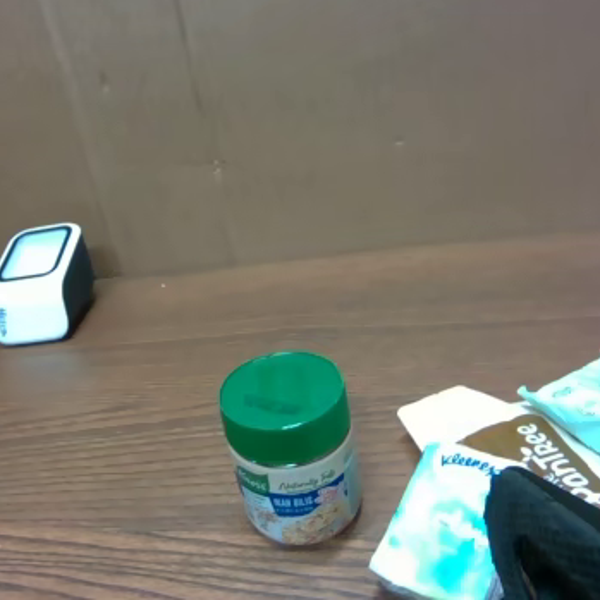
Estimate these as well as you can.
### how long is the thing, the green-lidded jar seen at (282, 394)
Around 9.8 cm, longest side.

